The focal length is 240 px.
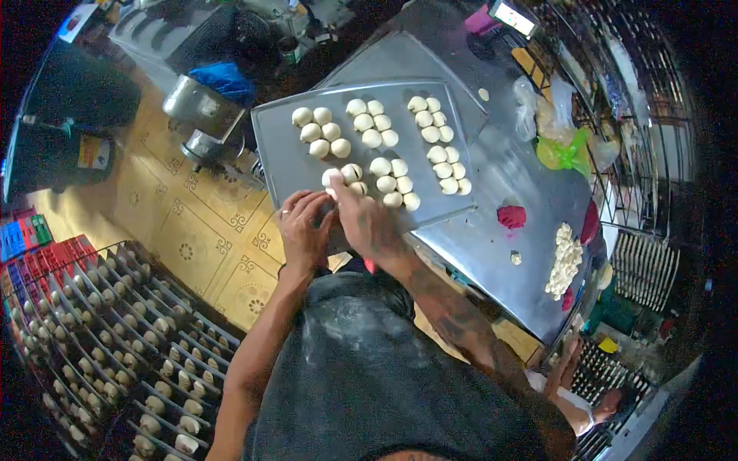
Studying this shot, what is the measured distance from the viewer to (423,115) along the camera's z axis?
0.45 m

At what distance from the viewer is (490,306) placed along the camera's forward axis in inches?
55.56

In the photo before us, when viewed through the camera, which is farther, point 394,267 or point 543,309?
point 543,309

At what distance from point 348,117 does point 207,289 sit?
1354 mm

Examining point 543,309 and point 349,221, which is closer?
point 349,221

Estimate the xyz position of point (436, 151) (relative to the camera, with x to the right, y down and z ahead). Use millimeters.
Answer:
(164, -177, 465)

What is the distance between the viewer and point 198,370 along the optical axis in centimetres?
77.2

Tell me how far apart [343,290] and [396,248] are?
0.514 feet

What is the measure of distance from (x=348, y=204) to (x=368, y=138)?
0.15m

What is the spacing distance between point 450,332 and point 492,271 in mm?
442

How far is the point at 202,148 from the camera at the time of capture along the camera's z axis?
535 millimetres

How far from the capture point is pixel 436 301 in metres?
0.37

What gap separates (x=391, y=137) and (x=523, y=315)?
2.940 feet

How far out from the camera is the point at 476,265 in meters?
0.67

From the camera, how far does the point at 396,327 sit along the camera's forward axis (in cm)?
35.1

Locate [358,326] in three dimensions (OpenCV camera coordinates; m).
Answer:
(-0.001, 0.145, 0.351)

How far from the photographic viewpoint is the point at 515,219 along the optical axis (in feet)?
2.14

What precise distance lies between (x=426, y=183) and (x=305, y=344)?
0.40m

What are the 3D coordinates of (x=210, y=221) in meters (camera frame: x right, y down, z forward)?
(-0.866, -0.076, 1.183)

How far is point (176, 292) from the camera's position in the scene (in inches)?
41.17
